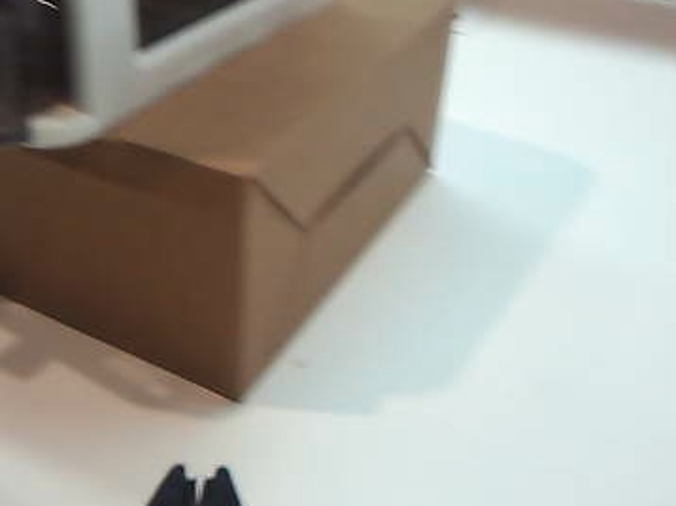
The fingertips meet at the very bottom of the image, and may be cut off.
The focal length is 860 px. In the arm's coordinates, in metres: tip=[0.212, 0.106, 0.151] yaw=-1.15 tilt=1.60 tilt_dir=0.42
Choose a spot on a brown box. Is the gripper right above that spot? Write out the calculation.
Brown box: pixel (185, 236)
Spot straight below the gripper: below the picture
Error right in the picture ≈ -0.021 m
Error up in the picture ≈ 0.155 m
Picture right, in the arm's axes = (cos(yaw), sin(yaw)) = (cos(-1.15), sin(-1.15)) = (0.408, -0.913)
Picture up, in the arm's axes = (-sin(yaw), cos(yaw)) = (0.913, 0.408)
Move = error right · picture right + error up · picture up = -0.021 · (0.408, -0.913) + 0.155 · (0.913, 0.408) = (0.133, 0.082) m
Goal = tip + move = (0.212, 0.106) + (0.133, 0.082) = (0.345, 0.188) m
Length of the move = √(0.133² + 0.082²) = 0.156 m
Lined up (within 0.02 m)? 0.156 ≥ 0.02, so no
